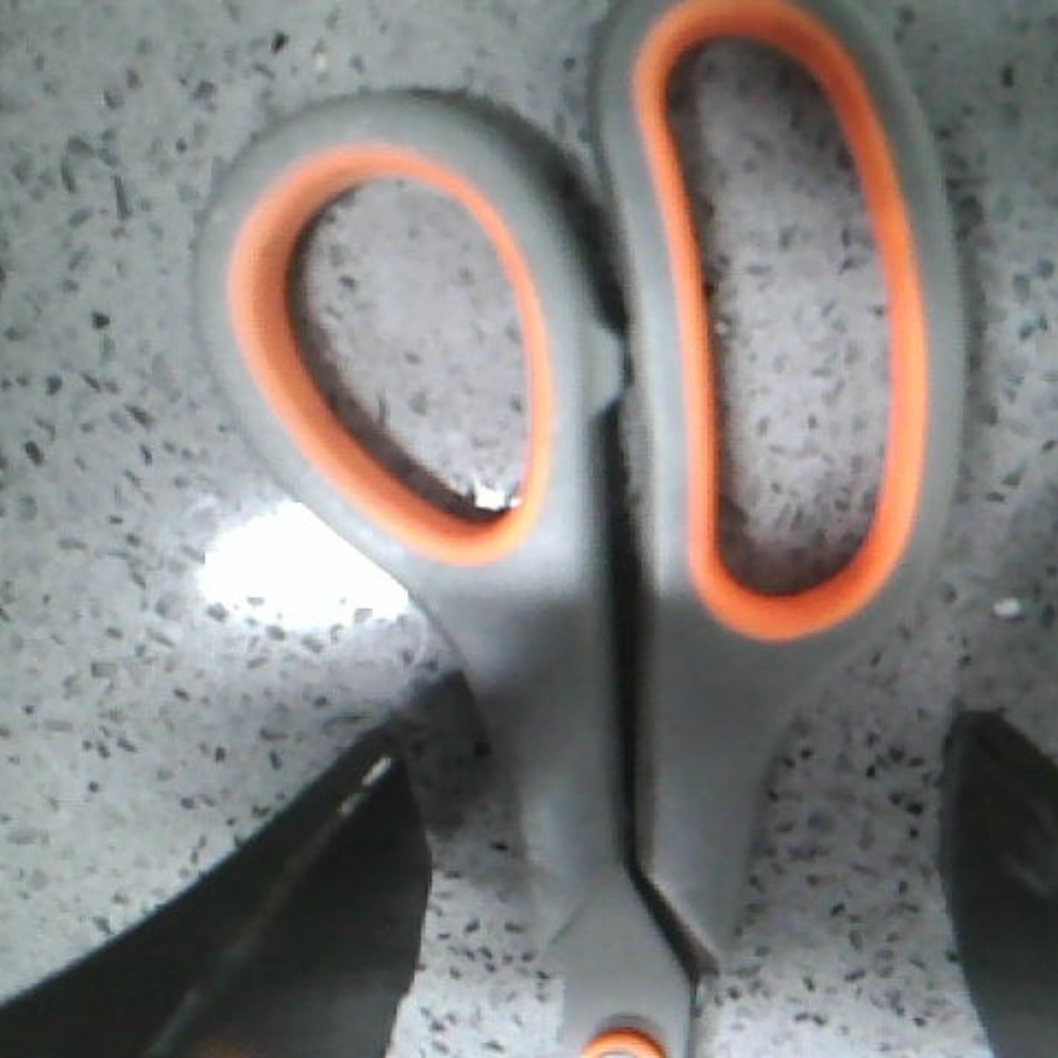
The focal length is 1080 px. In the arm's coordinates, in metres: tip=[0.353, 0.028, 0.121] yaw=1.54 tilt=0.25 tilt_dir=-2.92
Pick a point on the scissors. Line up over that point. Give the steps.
Scissors: pixel (635, 750)
Where the gripper would land: (687, 793)
Gap right in the image: about -0.005 m
Gap up in the image: about 0.005 m
Image right, in the arm's axes = (cos(yaw), sin(yaw)) = (cos(1.54), sin(1.54)) = (0.031, 1.000)
Image up, in the arm's axes = (-sin(yaw), cos(yaw)) = (-1.000, 0.031)
Move = gap right * image right + gap up * image up = -0.005 * (0.031, 1.000) + 0.005 * (-1.000, 0.031) = (-0.005, -0.005) m
Target = tip + move = (0.353, 0.028) + (-0.005, -0.005) = (0.348, 0.023) m
Length of the move = sqrt((-0.005)^2 + (-0.005)^2) = 0.007 m
Already lined up (within 0.02 m)? 0.007 < 0.02, so yes
